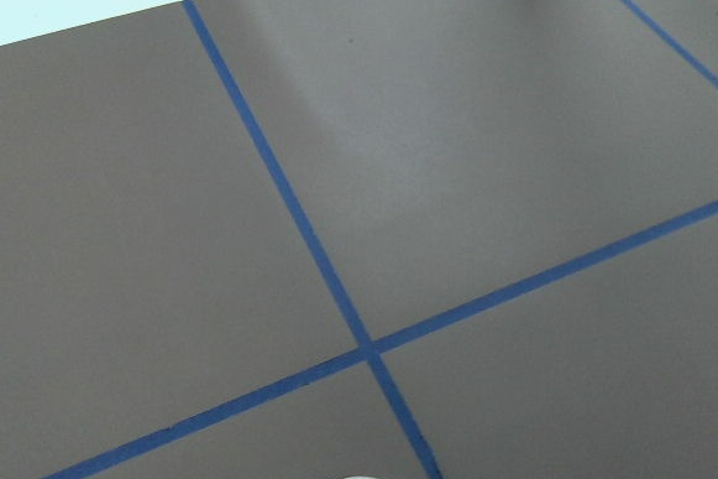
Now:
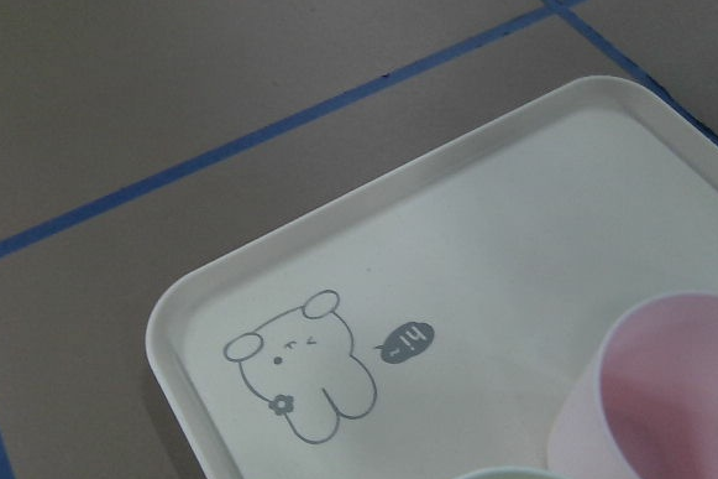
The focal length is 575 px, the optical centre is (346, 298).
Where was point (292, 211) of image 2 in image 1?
out of view
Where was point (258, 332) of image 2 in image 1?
out of view
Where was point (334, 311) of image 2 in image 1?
out of view
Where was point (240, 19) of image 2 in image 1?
[49, 348]
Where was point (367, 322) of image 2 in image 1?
out of view
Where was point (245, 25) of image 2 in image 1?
[51, 357]
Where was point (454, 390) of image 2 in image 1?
out of view
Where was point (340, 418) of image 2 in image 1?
out of view
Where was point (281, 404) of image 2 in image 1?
out of view
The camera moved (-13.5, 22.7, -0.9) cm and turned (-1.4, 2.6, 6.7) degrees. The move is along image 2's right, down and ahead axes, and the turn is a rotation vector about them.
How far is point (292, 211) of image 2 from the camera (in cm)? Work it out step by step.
Same point in image 1: out of view, so can't triangulate
Estimated depth ≈ 30.2 cm
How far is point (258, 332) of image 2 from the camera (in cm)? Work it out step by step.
Same point in image 1: out of view, so can't triangulate
Estimated depth ≈ 26.7 cm
